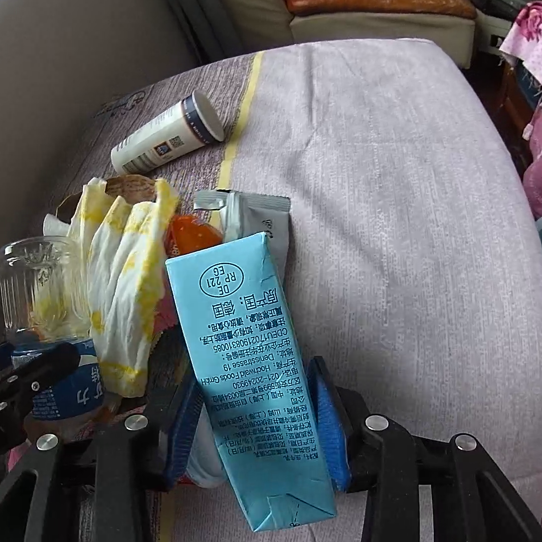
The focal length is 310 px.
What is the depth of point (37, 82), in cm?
37.3
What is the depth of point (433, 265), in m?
0.17
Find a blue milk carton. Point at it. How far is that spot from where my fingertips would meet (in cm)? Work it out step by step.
Where the fingertips would meet: pixel (259, 373), depth ≈ 12.9 cm
Blue milk carton: pixel (248, 367), depth ≈ 10.1 cm
Ahead = object depth - fingertip depth = 10.1 - 12.9 = -2.8 cm
Right of the fingertips ≈ -0.4 cm
Down from the fingertips ≈ -1.0 cm
Total distance = √(ahead² + right² + down²) = √((-2.8)² + (-0.4)² + (-1.0)²) = 3.0 cm
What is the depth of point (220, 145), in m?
0.27
